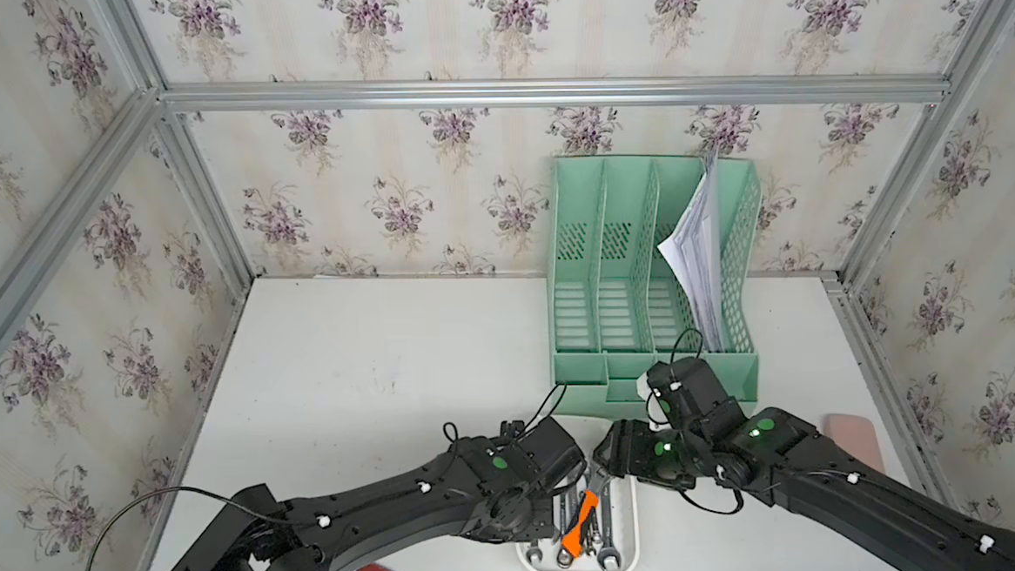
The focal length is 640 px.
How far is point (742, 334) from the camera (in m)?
1.057
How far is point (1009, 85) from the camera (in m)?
0.885
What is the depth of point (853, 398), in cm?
107.6
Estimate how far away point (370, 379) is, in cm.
108.5
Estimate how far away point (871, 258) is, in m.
1.221
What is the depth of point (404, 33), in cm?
92.8
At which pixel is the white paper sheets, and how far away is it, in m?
(691, 244), 0.909 m
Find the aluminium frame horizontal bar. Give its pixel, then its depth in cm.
(276, 87), 97.4 cm
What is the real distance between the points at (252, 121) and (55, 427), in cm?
53.5
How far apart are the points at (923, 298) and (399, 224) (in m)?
0.926
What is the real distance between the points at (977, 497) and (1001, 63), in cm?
63.2
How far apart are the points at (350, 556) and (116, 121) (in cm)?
75.1
